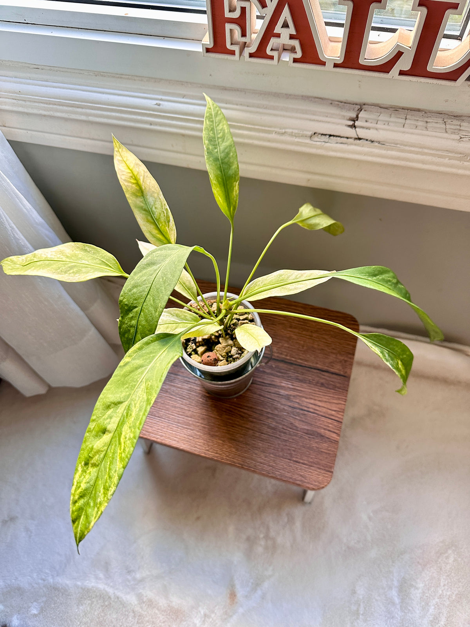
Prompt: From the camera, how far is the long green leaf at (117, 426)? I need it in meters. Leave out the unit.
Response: 0.505

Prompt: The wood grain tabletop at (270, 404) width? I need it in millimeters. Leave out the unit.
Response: 265

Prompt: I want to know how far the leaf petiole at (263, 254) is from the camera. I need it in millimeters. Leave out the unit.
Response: 728

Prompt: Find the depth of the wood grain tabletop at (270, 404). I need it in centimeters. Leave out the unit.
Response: 75.9

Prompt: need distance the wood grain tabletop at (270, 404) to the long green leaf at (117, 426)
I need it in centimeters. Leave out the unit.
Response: 29.4

